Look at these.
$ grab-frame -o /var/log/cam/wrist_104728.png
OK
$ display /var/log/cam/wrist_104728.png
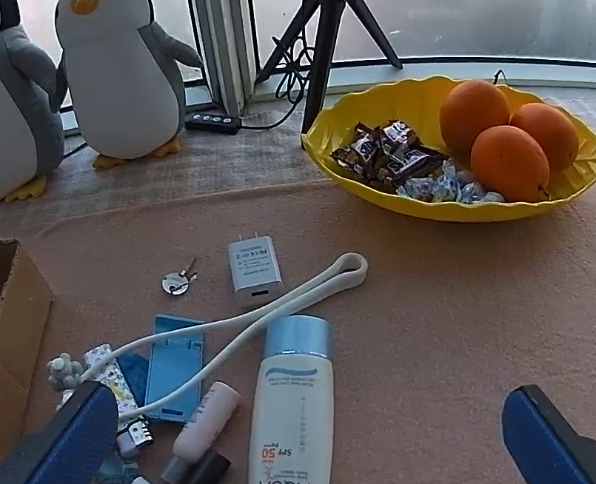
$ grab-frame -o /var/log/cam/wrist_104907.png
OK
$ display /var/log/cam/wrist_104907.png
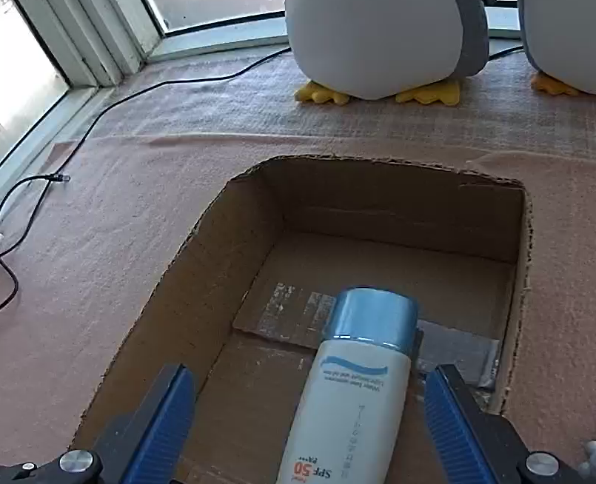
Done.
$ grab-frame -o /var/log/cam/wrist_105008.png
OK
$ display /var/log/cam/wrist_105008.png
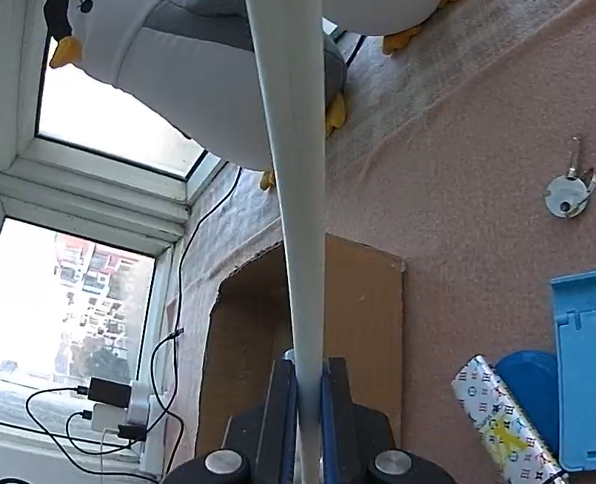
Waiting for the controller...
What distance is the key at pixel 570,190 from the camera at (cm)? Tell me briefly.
It's roughly 18.0 cm from the lens.
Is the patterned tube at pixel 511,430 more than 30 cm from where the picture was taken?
No.
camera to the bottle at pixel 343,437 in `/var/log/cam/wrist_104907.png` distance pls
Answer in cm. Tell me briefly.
Around 18.1 cm.
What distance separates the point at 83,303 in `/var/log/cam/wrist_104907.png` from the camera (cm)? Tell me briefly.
Looks like 33.7 cm.
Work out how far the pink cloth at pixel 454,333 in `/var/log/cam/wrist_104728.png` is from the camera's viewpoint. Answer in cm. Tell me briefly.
Roughly 30.4 cm from the viewpoint.
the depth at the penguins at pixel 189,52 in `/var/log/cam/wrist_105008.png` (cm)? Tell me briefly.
I'd estimate 36.1 cm.
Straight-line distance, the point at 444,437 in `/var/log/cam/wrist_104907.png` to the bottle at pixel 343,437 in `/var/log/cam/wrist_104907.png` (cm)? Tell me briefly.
9.6 cm or so.
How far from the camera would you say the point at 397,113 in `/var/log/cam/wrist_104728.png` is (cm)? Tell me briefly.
That's 46.3 cm.
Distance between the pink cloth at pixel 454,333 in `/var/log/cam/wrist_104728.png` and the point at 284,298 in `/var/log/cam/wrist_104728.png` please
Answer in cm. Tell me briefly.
Roughly 12.3 cm.
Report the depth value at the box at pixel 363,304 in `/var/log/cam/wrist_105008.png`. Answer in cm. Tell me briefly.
The depth is 24.4 cm.
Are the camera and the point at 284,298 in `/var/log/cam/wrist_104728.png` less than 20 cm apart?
No.
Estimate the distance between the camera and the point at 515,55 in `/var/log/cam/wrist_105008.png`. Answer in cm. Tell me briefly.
23.0 cm, roughly.
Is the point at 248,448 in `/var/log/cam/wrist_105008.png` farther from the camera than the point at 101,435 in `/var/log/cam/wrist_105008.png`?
No.
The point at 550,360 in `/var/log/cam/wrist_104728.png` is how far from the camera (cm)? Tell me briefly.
Around 27.7 cm.
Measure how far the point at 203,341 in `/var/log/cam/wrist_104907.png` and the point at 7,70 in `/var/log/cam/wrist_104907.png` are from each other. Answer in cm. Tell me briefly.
Roughly 52.1 cm in a straight line.
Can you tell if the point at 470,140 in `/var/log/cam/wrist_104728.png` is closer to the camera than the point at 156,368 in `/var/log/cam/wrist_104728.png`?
No.
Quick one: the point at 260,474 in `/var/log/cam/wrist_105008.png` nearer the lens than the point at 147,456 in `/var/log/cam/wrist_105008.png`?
Yes.
